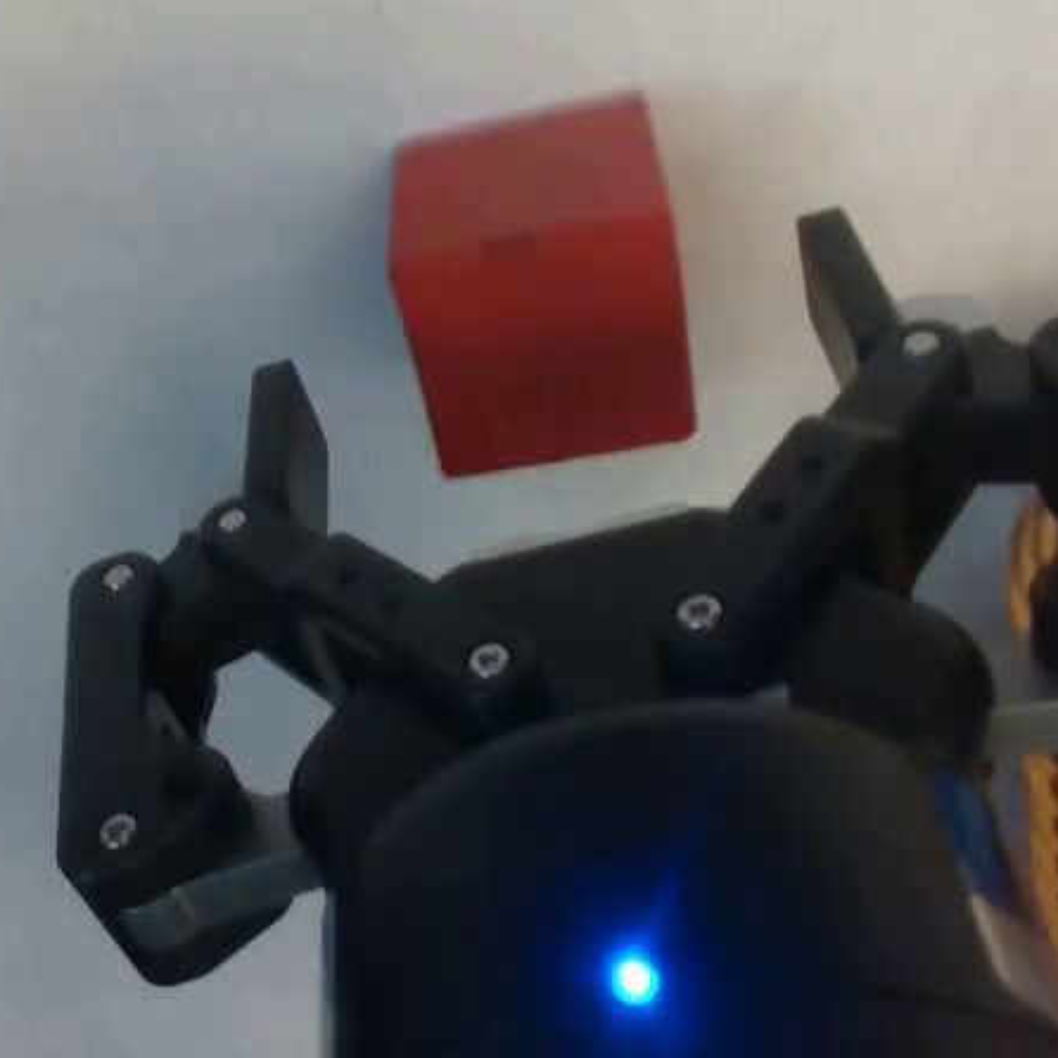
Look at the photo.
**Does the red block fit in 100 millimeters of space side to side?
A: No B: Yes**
B

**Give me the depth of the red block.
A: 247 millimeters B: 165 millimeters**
A

